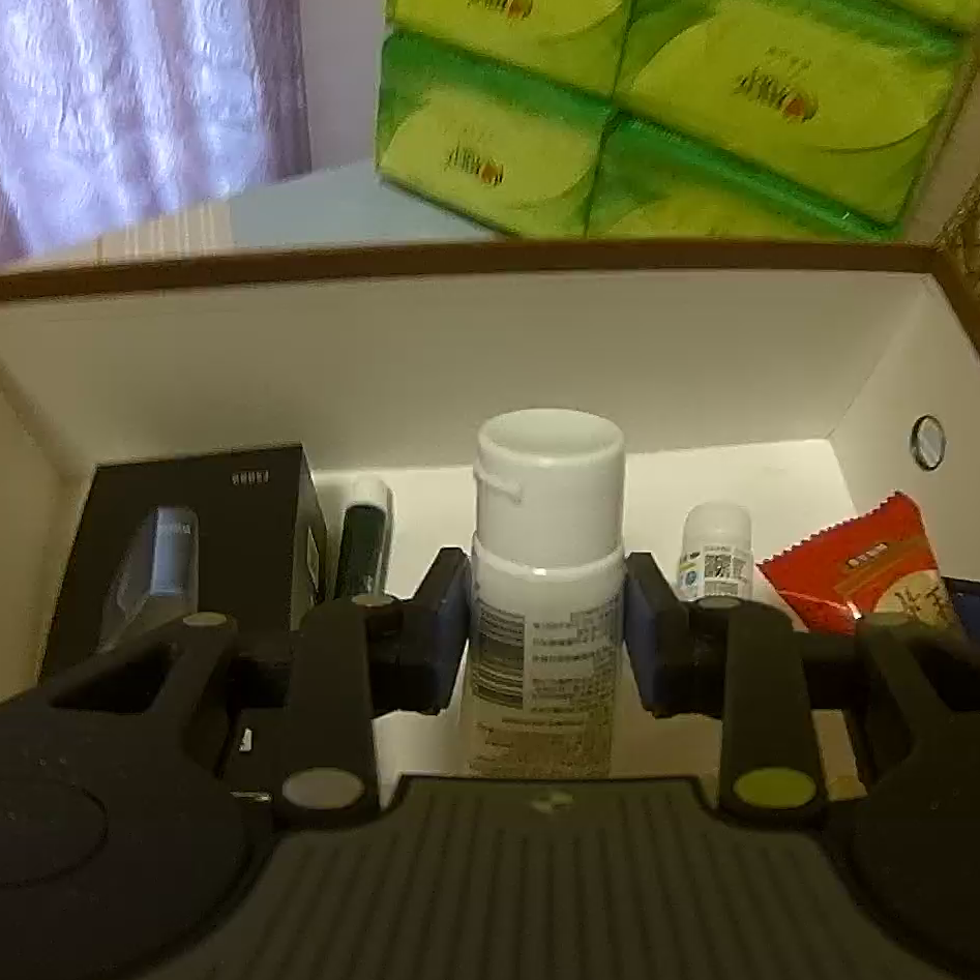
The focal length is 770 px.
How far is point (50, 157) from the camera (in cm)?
102.1
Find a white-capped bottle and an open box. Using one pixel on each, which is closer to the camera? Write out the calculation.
White-capped bottle: at (548, 547), depth ~ 12.1 cm
Open box: at (391, 361), depth ~ 24.6 cm
Comparison: 12.1 < 24.6
Answer: white-capped bottle
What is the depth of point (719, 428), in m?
0.311
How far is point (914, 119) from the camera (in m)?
0.259
